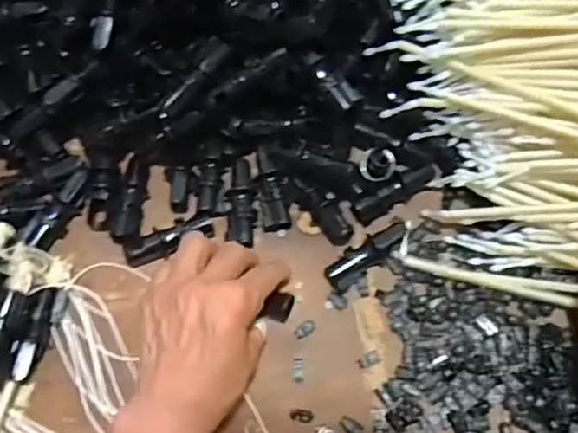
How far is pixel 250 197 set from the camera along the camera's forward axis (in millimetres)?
443

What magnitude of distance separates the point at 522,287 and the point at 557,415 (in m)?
0.086

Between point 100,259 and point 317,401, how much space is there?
0.191 metres

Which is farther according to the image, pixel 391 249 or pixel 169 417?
pixel 391 249

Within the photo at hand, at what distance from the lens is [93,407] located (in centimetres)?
40.2

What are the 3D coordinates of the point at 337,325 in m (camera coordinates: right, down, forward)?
(0.035, 0.078, 0.426)

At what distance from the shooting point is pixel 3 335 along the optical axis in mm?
391

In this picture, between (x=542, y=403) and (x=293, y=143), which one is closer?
(x=542, y=403)

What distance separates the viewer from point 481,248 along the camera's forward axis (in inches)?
16.87

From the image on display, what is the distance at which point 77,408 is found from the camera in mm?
403

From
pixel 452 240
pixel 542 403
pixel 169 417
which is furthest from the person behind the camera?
pixel 452 240

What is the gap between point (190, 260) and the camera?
0.377 meters

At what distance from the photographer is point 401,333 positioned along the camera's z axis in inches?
16.46

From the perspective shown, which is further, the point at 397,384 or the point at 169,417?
the point at 397,384

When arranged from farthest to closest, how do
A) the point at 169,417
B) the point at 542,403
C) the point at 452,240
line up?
the point at 452,240 → the point at 542,403 → the point at 169,417

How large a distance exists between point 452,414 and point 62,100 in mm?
347

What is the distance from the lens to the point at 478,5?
0.413 m

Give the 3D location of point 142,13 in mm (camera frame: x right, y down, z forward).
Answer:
(-107, -149, 436)

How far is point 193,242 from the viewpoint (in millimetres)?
385

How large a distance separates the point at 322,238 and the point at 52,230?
19.9 cm

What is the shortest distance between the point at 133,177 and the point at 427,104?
0.731 ft

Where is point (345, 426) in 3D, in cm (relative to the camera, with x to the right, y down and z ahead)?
(3.8, 14.0, 39.7)

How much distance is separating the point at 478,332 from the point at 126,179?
0.913ft
